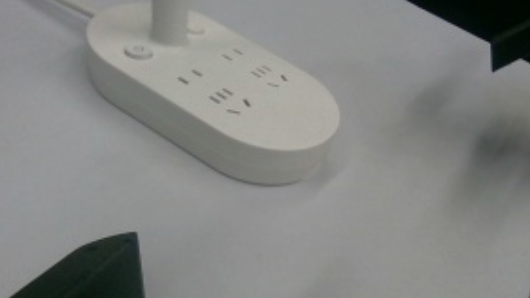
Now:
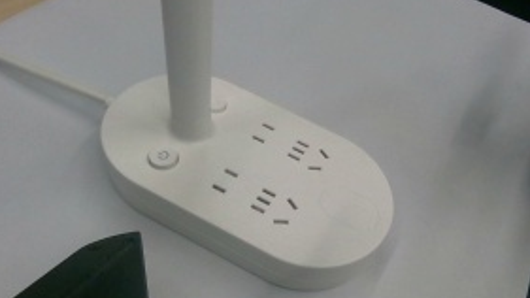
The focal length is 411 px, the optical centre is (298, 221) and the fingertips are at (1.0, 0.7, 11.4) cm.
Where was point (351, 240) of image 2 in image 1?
[295, 135]
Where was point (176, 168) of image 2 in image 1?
[148, 61]
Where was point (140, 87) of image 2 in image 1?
[128, 6]
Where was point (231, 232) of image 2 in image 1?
[185, 109]
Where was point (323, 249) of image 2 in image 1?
[268, 136]
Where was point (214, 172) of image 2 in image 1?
[181, 69]
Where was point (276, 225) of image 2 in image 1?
[228, 113]
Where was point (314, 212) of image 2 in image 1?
[265, 111]
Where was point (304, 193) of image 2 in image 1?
[259, 98]
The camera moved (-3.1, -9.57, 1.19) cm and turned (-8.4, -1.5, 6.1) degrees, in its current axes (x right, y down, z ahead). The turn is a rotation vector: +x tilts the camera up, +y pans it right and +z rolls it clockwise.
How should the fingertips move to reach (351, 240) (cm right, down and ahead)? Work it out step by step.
Same point in image 1: (295, 135)
Lens distortion: small
Corrected for the turn = (295, 135) rotated by (8.4, 1.5, -6.1) degrees = (293, 70)
Parallax in y = 70 - 240 = -170 px
Pixels from centre = 70 - 221 = -151 px
Depth = (focal length * move down - pixels from centre * move ahead) / parallax = (411 * (-9.57) - (-151) * 1.19) / (-170) = (-3933.27 - (-179.69)) / (-170) = -3753.58 / (-170) = 22.1 cm
Right of the camera = (x - centre x) * depth / focal length = (351 - 298) * 22.1 / 411 = 2.8 cm
Down from the camera = (y - centre y) * depth / focal length = (240 - 221) * 22.1 / 411 = 1.0 cm
From the fingertips = (right, down, depth) - fingertips = (2.8, 1.0, 22.1) - (1.0, 0.7, 11.4) = (1.8, 0.3, 10.7) cm
Between the fingers? no
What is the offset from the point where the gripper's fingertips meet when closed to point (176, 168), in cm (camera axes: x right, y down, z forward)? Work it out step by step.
Same point in image 1: (148, 61)
Lens distortion: small
Corrected for the turn = (148, 61) rotated by (8.4, 1.5, -6.1) degrees = (130, 7)
Parallax in y = 7 - 168 = -161 px
Pixels from centre = 7 - 221 = -214 px
Depth = (focal length * move down - pixels from centre * move ahead) / parallax = (411 * (-9.57) - (-214) * 1.19) / (-161) = (-3933.27 - (-254.66)) / (-161) = -3678.61 / (-161) = 22.8 cm
Right of the camera = (x - centre x) * depth / focal length = (176 - 298) * 22.8 / 411 = -6.8 cm
Down from the camera = (y - centre y) * depth / focal length = (168 - 221) * 22.8 / 411 = -2.9 cm
From the fingertips = (right, down, depth) - fingertips = (-6.8, -2.9, 22.8) - (1.0, 0.7, 11.4) = (-7.8, -3.6, 11.4) cm
Between the fingers? no
